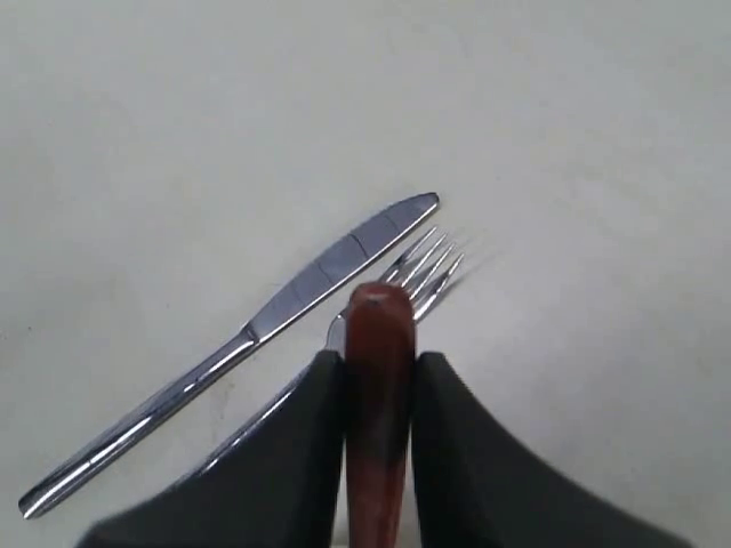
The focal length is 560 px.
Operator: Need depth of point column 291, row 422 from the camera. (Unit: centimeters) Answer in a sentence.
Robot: Point column 291, row 422 appears at a camera distance of 8.5 cm.
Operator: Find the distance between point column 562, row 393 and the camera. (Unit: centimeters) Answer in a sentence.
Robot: The estimated depth of point column 562, row 393 from the camera is 22.1 cm.
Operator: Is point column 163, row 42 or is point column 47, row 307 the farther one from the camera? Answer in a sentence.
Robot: Comparing point column 163, row 42 with point column 47, row 307, the object at greater depth is point column 163, row 42.
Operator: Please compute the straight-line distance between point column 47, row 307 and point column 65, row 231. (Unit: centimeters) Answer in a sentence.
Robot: Point column 47, row 307 and point column 65, row 231 sit about 3.7 cm from each other.
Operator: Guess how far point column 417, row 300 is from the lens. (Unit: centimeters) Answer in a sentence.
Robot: The distance between the lens and point column 417, row 300 is 23.8 cm.
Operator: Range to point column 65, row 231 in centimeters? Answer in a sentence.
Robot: From the lens, point column 65, row 231 is about 26.8 cm away.
